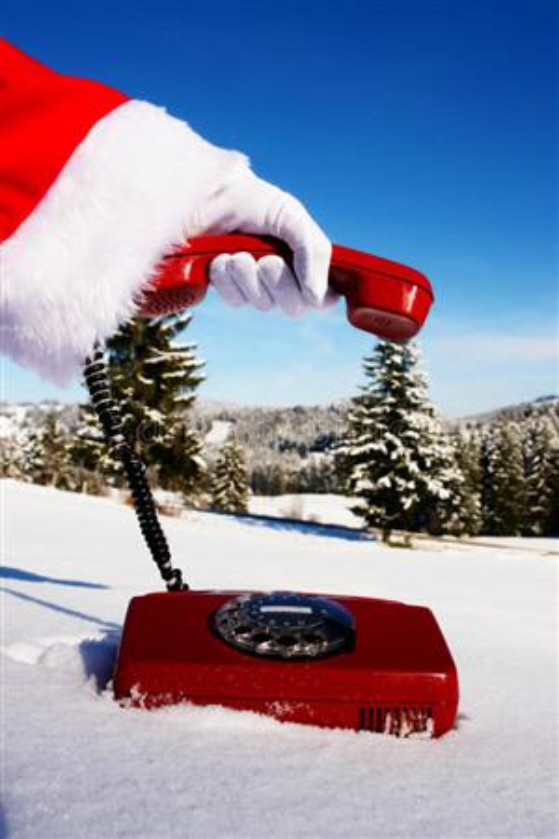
**Question:** Tell me how wide the white glove is.
A. 225 mm
B. 104 mm
C. 71 mm
D. 153 mm
**Answer:** B

**Question:** Looking at this photo, what's the depth of the red telephone handset?
A. 411 mm
B. 1114 mm
C. 677 mm
D. 250 mm
**Answer:** C

**Question:** I'd like the real length of the red plastic casing at pixel (286, 688), please.
A. 115 mm
B. 205 mm
C. 64 mm
**Answer:** B

